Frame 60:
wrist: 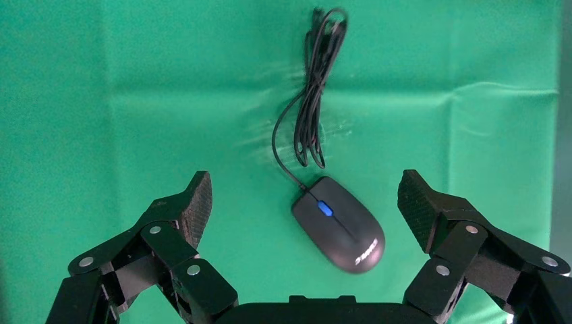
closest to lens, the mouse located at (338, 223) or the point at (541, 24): the mouse located at (338, 223)
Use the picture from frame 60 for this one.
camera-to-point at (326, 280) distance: 315 millimeters
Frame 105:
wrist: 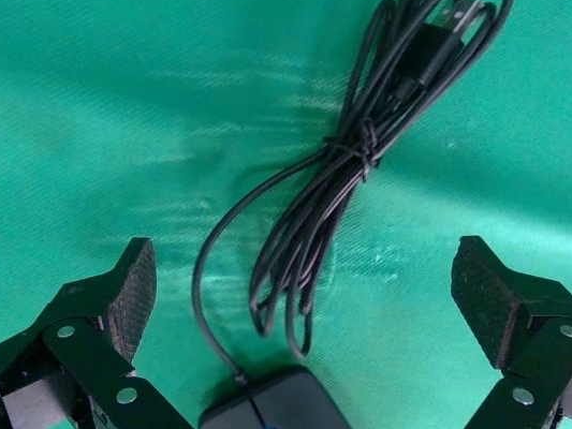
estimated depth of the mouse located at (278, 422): 202 millimeters
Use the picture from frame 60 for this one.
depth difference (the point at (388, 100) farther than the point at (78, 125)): 70 millimeters
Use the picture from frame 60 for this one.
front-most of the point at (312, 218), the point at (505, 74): the point at (312, 218)
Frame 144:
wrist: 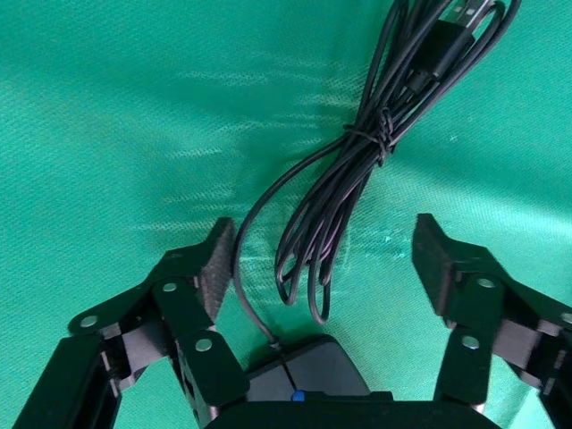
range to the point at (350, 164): 161 millimeters
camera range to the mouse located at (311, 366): 189 millimeters
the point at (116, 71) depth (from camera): 138 millimeters
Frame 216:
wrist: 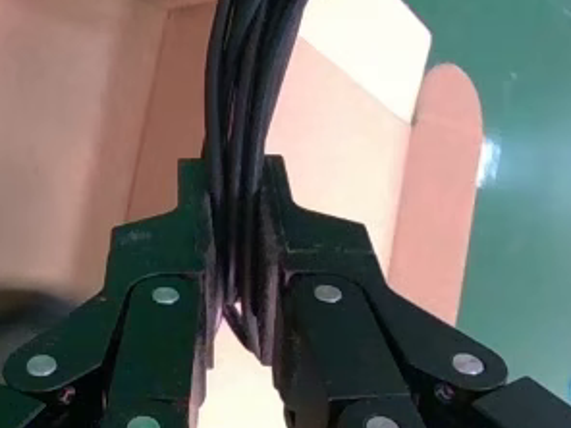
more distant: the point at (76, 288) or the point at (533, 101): the point at (533, 101)
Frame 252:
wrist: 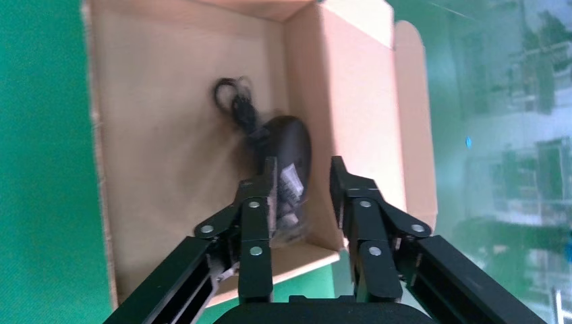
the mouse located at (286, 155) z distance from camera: 247 millimeters
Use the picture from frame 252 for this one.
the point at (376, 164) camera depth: 338 millimeters
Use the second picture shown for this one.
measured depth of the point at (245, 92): 166 millimeters
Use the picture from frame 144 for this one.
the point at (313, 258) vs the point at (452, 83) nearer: the point at (452, 83)
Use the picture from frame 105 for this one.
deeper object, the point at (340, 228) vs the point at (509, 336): the point at (340, 228)
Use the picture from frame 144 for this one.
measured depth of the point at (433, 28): 141 millimeters
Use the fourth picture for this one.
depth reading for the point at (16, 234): 316 millimeters
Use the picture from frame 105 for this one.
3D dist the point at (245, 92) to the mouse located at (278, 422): 140 millimeters
